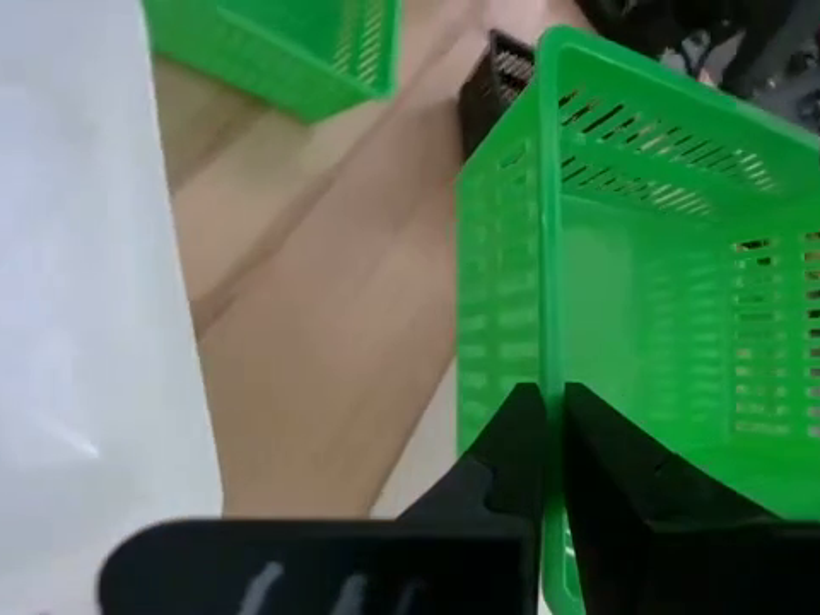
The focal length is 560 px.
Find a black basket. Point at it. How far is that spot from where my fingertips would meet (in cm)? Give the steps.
Where the fingertips would meet: pixel (545, 406), depth: about 10.9 cm
Black basket: pixel (499, 77), depth: about 33.4 cm
Forward = object depth - fingertip depth = 33.4 - 10.9 = 22.5 cm
Right of the fingertips: about -0.6 cm
Down from the fingertips: about -16.0 cm
Distance = sqrt(forward^2 + right^2 + down^2) = sqrt(22.5^2 + (-0.6)^2 + (-16.0)^2) = 27.6 cm
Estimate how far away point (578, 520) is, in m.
0.084
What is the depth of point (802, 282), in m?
0.197
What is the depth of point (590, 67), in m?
0.124
